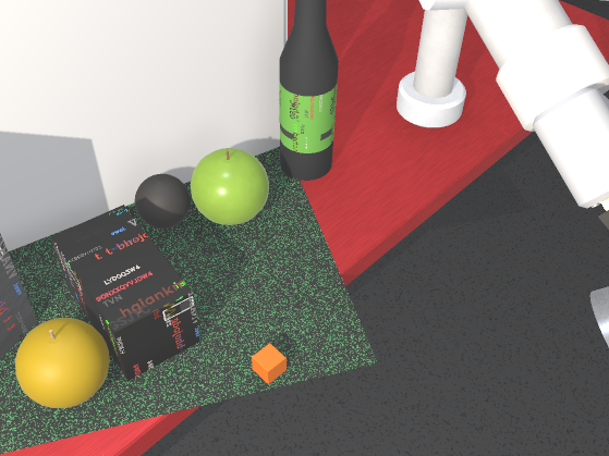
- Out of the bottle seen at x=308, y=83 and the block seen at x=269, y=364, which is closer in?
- the block
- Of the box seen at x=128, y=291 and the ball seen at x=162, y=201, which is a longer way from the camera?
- the ball
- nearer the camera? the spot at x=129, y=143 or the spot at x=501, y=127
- the spot at x=129, y=143
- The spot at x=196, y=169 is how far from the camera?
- 72.6 cm
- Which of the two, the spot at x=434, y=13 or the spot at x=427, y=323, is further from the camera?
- the spot at x=427, y=323
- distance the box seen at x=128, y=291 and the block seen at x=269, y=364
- 13.5 cm
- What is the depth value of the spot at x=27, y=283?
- 69.7 cm
